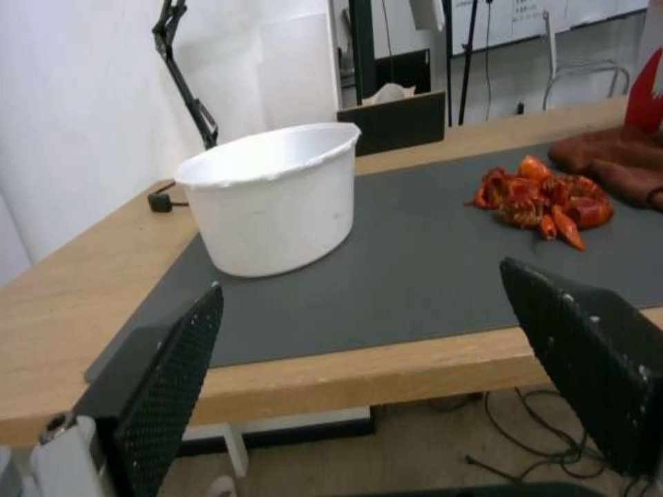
How far into the scene is pixel (534, 53), counting from the camera?
Approximately 2403 millimeters.
Checking: how far is pixel (497, 441) from pixel (534, 53)?
Approximately 2230 millimeters.
Can you tell me which is farther away, pixel (624, 214) or pixel (489, 293)?
Pixel (624, 214).
For this image, determine the depth of pixel (27, 351).
Approximately 343 millimeters.
How far back from the lens is pixel (391, 304)?
Approximately 316 millimeters.
